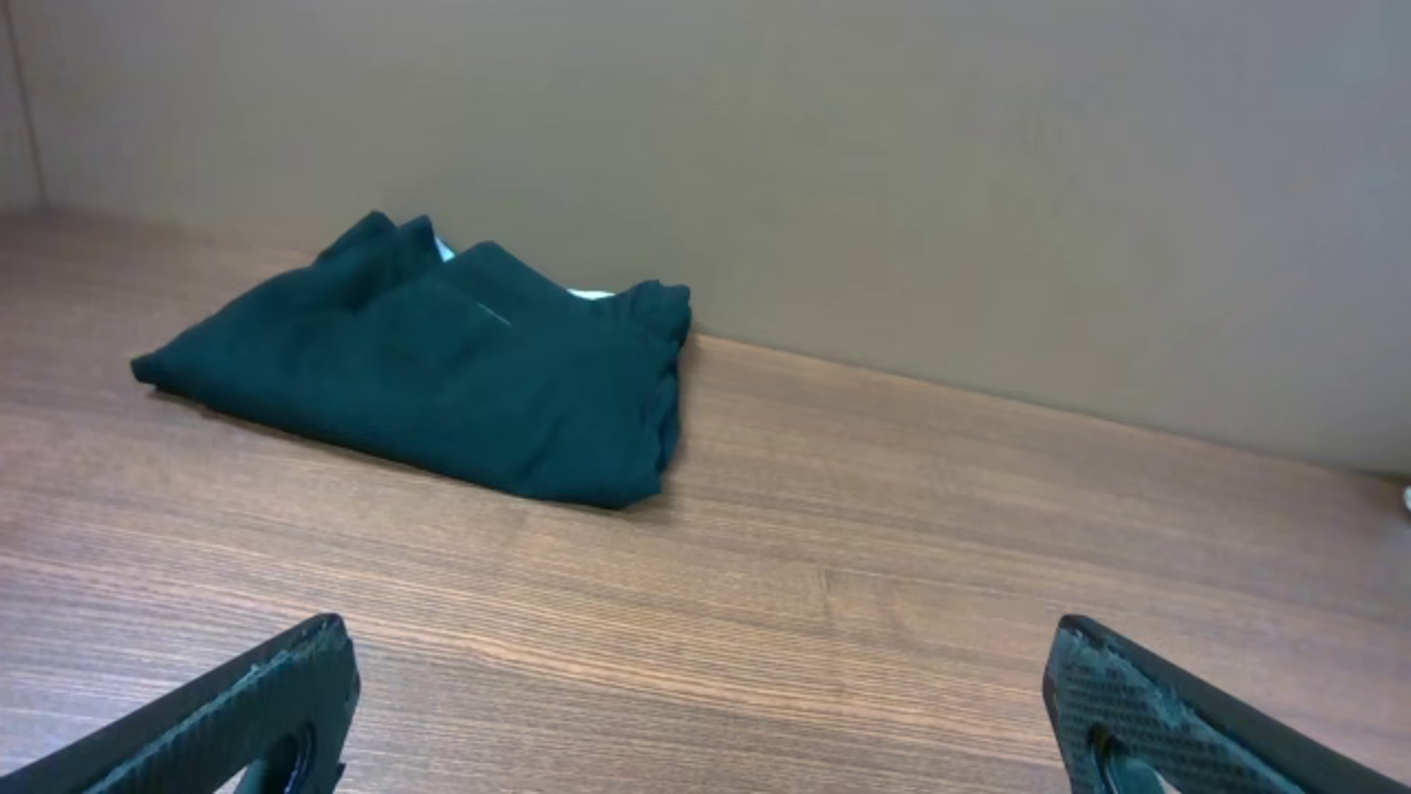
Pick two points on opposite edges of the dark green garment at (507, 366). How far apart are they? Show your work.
Physical span: about 27.3 cm
Edge pixels: (242, 296), (677, 411)
Span in pixels = sqrt((677 - 242)^2 + (411 - 296)^2) = 450 px
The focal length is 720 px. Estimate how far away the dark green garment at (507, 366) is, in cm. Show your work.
Depth = focal length * physical span / span in pixels = 720 * 27.3 / 450 = 43.7 cm
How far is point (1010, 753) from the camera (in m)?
0.313
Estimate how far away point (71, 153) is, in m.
0.572
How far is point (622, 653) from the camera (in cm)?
31.5
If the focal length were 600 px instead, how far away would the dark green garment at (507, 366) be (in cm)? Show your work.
Depth = focal length * physical span / span in pixels = 600 * 27.3 / 450 = 36.4 cm
